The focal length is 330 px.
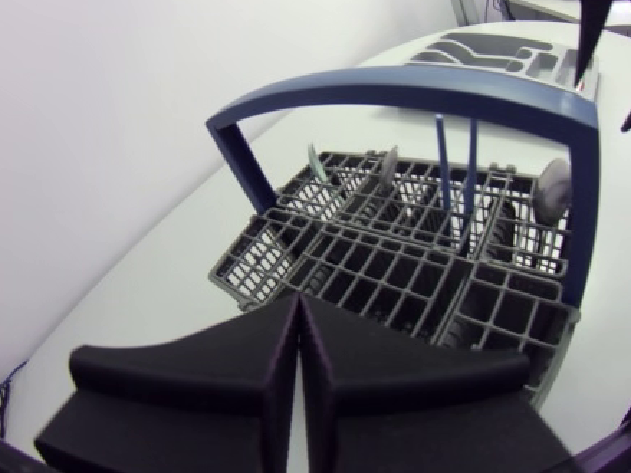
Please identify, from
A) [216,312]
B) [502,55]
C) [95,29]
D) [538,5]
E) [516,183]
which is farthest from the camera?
[538,5]

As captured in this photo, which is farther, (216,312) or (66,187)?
(66,187)

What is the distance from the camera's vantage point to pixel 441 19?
1024 millimetres

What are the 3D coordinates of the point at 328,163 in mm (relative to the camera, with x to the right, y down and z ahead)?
(11, -59, 260)

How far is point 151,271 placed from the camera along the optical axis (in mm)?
493

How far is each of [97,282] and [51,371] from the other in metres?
0.22

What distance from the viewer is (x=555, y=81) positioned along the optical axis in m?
0.35

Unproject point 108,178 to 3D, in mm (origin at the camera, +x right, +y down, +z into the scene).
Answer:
(-395, -105, 525)

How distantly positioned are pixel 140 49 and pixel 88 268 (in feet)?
1.47

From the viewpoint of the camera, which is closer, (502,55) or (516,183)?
(516,183)

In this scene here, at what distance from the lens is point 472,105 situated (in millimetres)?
85

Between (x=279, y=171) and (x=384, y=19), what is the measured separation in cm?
70.1

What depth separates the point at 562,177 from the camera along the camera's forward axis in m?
0.14

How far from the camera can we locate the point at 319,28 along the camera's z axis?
71.3cm

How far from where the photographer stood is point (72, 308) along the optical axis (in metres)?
0.54

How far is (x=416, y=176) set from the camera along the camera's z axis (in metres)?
0.21

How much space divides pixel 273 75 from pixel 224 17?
0.593ft

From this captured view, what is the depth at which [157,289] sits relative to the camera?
451mm

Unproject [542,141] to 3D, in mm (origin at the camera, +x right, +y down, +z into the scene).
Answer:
(297, -117, 335)

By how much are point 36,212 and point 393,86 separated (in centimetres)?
64.5

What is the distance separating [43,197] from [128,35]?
34.7cm

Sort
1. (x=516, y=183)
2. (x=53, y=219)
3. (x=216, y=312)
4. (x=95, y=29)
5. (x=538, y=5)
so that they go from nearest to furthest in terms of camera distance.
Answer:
(x=516, y=183) < (x=216, y=312) < (x=95, y=29) < (x=53, y=219) < (x=538, y=5)

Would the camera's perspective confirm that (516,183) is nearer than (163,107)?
Yes
